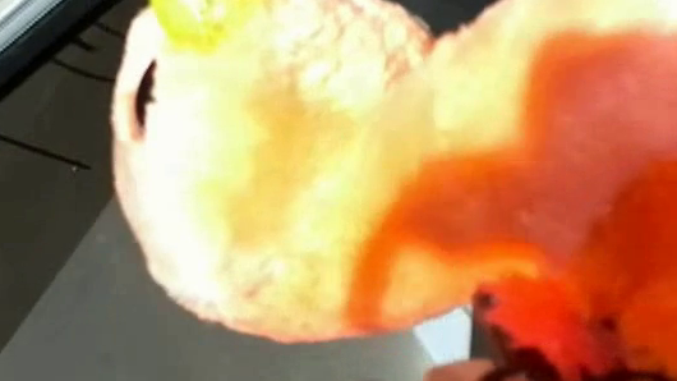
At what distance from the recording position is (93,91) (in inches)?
64.66

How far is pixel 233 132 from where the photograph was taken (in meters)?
0.159

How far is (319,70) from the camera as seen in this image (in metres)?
0.158

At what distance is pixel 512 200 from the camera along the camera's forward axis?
0.484 feet

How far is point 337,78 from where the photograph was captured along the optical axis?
158mm

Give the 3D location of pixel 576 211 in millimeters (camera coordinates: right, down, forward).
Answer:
(38, 3, 147)

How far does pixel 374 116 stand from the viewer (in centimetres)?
15.6

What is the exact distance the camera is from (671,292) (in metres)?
0.139

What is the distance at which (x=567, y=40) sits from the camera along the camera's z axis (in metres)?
0.139

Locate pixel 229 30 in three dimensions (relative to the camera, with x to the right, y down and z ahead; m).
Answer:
(-0.018, -0.026, 0.157)

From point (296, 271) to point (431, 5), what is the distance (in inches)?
13.13

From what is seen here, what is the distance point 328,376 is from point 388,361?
33mm

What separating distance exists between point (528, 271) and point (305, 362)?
1.027 feet

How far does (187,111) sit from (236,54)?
0.042 feet

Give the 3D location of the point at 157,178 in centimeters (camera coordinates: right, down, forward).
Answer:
(-3.1, -0.2, 16.1)

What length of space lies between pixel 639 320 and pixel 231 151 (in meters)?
0.071

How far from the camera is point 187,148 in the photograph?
16.0cm
